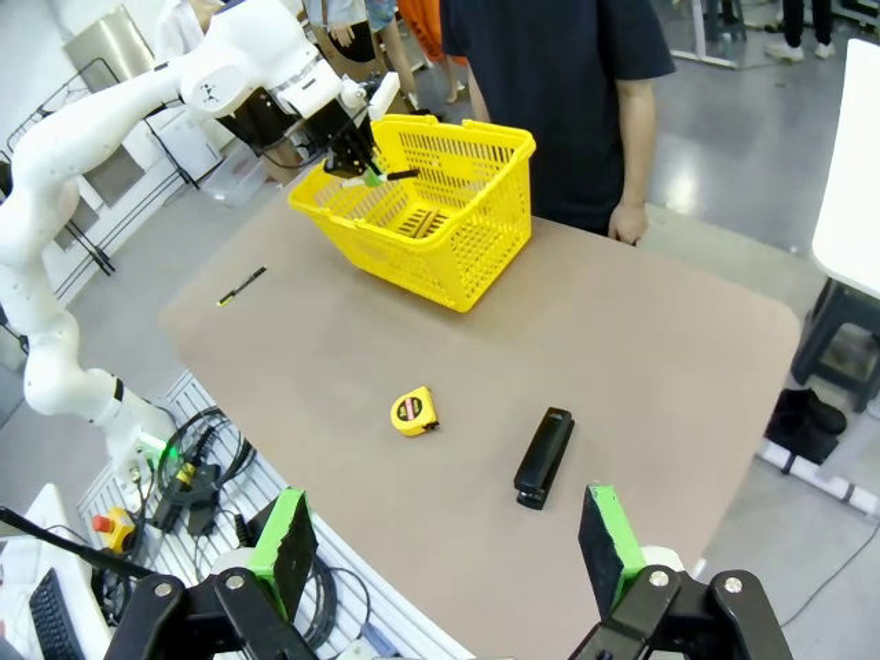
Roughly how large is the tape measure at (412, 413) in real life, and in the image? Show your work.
Actual size ≈ 6.0 cm
Edge pixels: (392, 420), (434, 406)
Size in pixels = √((434 - 392)² + (420 - 406)²) = 44 px
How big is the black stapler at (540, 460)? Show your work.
Actual size ≈ 11.9 cm
Edge pixels: (524, 505), (560, 410)
Size in pixels = √((560 - 524)² + (505 - 410)²) = 102 px
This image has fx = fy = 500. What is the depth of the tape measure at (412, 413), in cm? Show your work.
Distance from the camera = focal length × actual size / size in pixels = 500 × 6.0 / 44 = 68.2 cm
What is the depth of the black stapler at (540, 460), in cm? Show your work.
Distance from the camera = focal length × actual size / size in pixels = 500 × 11.9 / 102 = 58.3 cm
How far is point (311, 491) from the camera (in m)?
0.666
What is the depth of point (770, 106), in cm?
222.0
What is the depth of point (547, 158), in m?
0.926
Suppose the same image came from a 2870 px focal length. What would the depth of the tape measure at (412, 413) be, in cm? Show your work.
Distance from the camera = focal length × actual size / size in pixels = 2870 × 6.0 / 44 = 391.4 cm
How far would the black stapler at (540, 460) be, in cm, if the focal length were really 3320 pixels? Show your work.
Distance from the camera = focal length × actual size / size in pixels = 3320 × 11.9 / 102 = 387.3 cm
